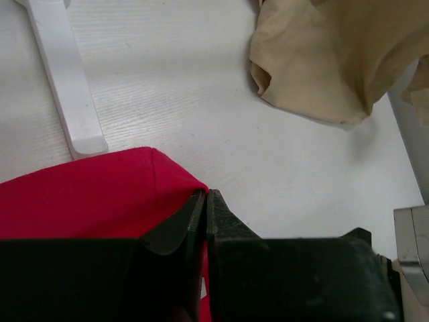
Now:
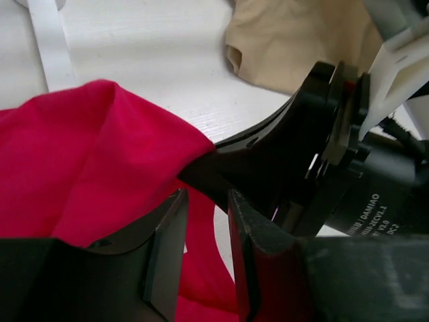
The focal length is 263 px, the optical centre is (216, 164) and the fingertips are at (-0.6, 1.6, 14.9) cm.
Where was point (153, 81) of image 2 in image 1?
[176, 103]
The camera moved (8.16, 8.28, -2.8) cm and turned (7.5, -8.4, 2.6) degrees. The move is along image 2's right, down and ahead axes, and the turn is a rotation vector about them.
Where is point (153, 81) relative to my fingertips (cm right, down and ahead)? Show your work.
Match in image 1: (176, 103)
Lens distortion: small
Without the rotation = (176, 103) rotated by (-7.5, 8.4, -2.6) degrees = (213, 140)
Disparity in x = 213 − 153 = 60 px
Pixels from centre = 213 − 216 = -3 px
Depth = (focal length × move right − pixels from centre × move ahead) ÷ disparity = (263 × 8.16 − (-3) × (-2.8)) ÷ 60 = (2146.08 − 8.4) ÷ 60 = 2137.68 ÷ 60 = 35.6 cm
Right of the camera = (x − centre x) × depth ÷ focal length = (153 − 216) × 35.6 ÷ 263 = -8.5 cm
Down from the camera = (y − centre y) × depth ÷ focal length = (81 − 164) × 35.6 ÷ 263 = -11.2 cm
From the fingertips = (right, down, depth) − fingertips = (-8.5, -11.2, 35.6) − (-0.6, 1.6, 14.9) = (-7.9, -12.8, 20.7) cm
If I closed now, would that point be between the fingertips? no
